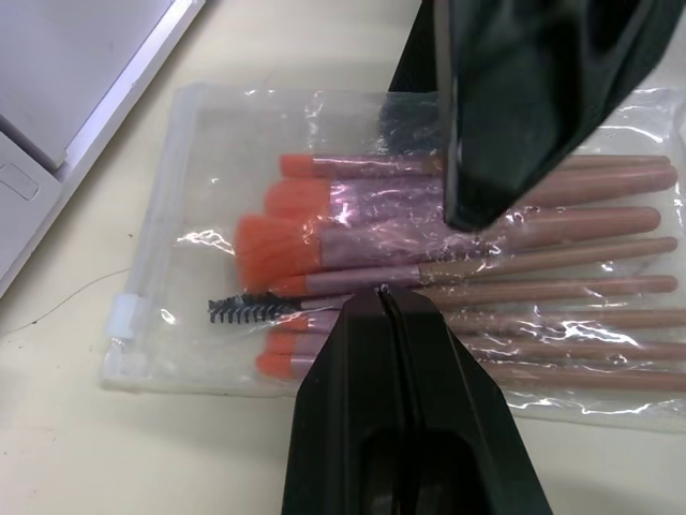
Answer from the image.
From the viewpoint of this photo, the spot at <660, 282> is 9.8 centimeters away.
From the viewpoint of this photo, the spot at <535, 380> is 9.0 centimeters away.
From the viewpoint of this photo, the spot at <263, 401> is 9.8 centimeters away.
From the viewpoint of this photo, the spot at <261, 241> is 10.4 centimeters away.
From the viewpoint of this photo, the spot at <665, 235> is 10.4 centimeters away.
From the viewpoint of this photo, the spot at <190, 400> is 10.1 centimeters away.
